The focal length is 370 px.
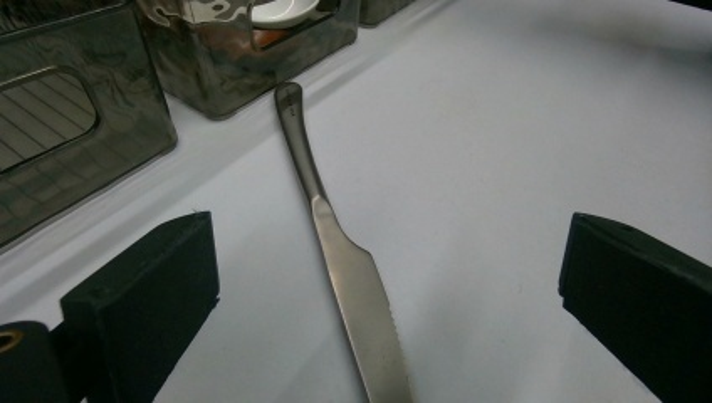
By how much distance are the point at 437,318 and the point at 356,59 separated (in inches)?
8.28

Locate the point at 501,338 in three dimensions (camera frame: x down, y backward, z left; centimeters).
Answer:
(5.5, -14.6, -5.9)

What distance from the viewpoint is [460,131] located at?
234mm

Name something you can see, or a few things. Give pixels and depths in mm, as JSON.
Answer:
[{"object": "silver serrated table knife", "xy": [343, 271], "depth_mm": 157}]

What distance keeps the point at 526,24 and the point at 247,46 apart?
0.930ft

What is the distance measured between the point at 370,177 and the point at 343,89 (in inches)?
3.38

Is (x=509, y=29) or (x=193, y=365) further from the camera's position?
(x=509, y=29)

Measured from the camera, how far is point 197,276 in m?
0.083

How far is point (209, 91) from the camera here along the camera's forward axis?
20.5 cm

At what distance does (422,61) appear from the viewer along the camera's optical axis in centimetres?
29.1

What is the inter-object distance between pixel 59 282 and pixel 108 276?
11.7cm

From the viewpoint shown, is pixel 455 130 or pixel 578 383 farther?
pixel 455 130

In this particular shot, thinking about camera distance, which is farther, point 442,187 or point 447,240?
point 442,187

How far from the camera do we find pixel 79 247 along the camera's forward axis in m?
0.160

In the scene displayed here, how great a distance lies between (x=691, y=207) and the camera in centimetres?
20.4

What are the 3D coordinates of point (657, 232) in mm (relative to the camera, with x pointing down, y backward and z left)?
(16, -190, -158)

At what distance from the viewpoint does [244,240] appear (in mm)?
168

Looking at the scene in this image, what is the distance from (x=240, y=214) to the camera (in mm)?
178
